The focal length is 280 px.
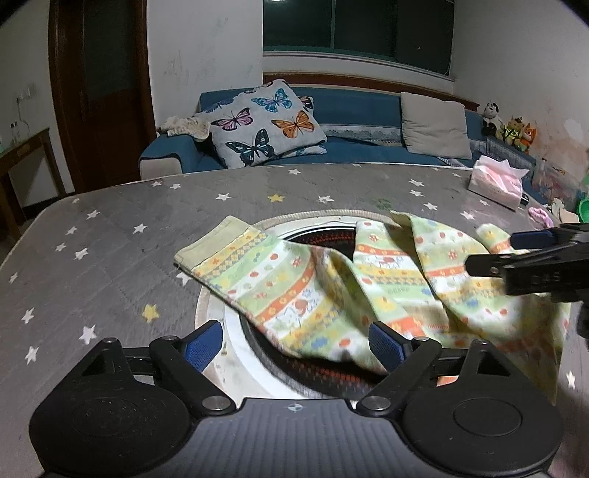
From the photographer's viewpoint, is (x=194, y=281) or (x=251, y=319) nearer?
(x=251, y=319)

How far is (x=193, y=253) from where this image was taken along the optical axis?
29.0cm

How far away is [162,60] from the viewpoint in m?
1.276

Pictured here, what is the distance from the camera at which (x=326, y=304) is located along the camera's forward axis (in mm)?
250

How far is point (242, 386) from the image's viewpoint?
19.0cm

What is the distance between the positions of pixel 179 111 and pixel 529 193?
2378mm

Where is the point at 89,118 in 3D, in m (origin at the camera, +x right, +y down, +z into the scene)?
(-1.607, -1.084, 1.449)

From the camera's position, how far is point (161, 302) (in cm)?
24.7

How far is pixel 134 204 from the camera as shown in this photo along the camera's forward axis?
39.4 centimetres

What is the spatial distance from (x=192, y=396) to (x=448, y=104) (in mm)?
2246

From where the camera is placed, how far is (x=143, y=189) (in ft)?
1.444

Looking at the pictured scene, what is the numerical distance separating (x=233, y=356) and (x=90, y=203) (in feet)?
1.439

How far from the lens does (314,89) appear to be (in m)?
1.530

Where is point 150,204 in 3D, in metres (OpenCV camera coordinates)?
(-0.238, -0.088, 0.394)

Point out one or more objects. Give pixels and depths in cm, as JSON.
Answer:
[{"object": "garment", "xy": [331, 290], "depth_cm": 25.2}, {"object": "table", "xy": [110, 235], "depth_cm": 33.1}]

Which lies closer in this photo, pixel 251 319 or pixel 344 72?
pixel 251 319

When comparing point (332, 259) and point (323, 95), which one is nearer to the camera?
point (332, 259)

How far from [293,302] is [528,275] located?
199mm
